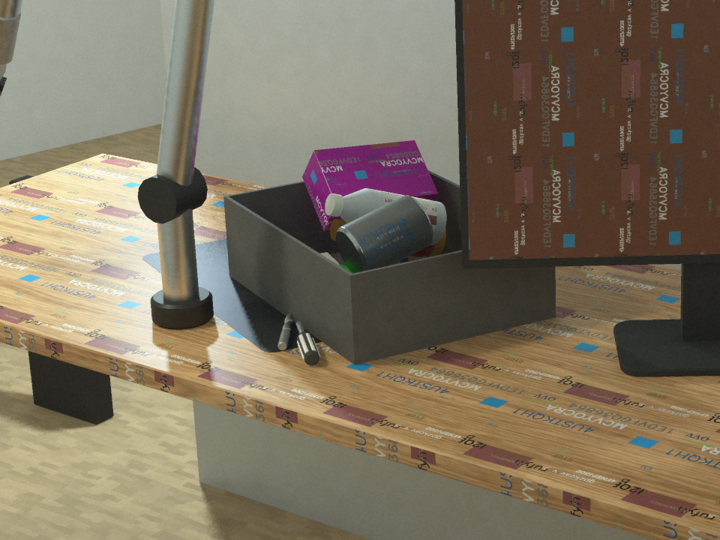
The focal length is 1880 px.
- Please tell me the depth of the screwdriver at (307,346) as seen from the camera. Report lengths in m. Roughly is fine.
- about 2.4 meters
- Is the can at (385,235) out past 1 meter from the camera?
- yes
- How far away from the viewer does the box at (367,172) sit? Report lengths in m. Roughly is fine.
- about 2.6 meters
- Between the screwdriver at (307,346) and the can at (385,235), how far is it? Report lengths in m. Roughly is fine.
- about 0.2 meters
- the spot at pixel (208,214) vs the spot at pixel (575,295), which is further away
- the spot at pixel (208,214)
